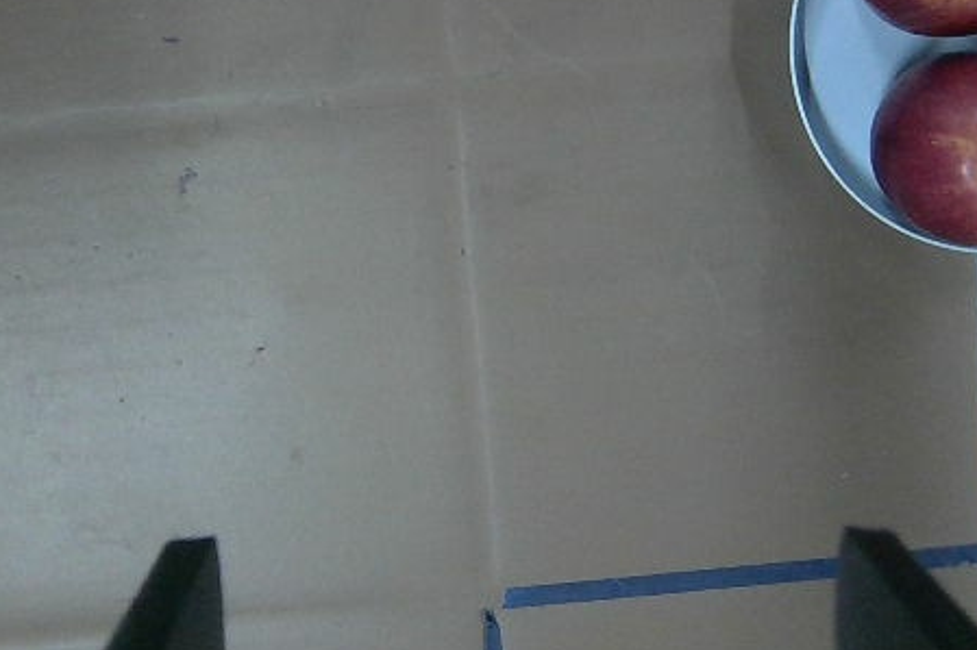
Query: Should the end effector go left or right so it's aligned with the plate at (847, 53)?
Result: Right.
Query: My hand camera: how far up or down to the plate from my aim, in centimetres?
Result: 9.3 centimeters up.
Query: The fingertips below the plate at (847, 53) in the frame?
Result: Yes.
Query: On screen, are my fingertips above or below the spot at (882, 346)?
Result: Below.
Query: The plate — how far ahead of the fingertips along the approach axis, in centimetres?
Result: 28.1 centimeters.
